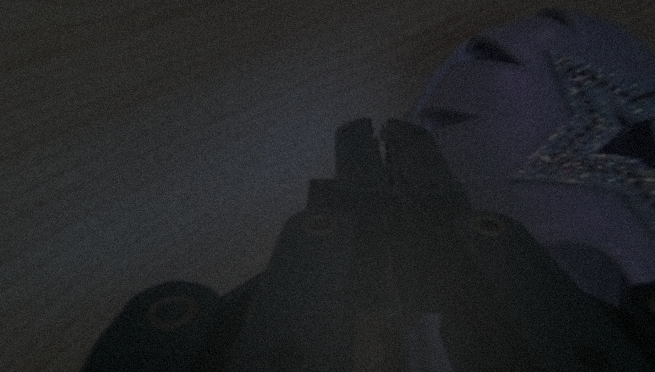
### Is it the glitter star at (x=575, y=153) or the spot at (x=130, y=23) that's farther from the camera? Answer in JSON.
{"answer": "spot at (x=130, y=23)"}

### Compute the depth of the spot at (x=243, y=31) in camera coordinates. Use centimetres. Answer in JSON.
{"answer_cm": 13.2}

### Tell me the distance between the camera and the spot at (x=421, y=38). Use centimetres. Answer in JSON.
{"answer_cm": 13.8}

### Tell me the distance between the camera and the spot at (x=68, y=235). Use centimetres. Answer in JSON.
{"answer_cm": 11.8}

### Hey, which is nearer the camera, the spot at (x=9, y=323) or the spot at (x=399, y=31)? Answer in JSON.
{"answer": "spot at (x=9, y=323)"}

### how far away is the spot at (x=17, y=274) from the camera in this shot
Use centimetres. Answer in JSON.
{"answer_cm": 11.5}

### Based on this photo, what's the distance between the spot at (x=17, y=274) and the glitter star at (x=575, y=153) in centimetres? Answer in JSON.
{"answer_cm": 13.2}

